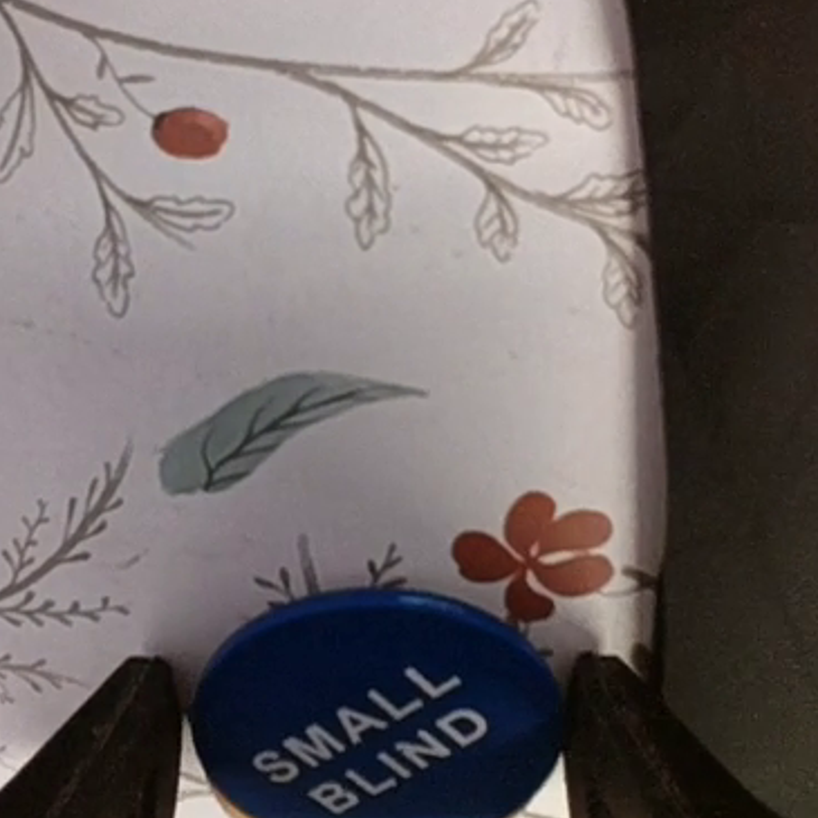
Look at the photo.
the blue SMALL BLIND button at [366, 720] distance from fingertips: 0.7 centimetres
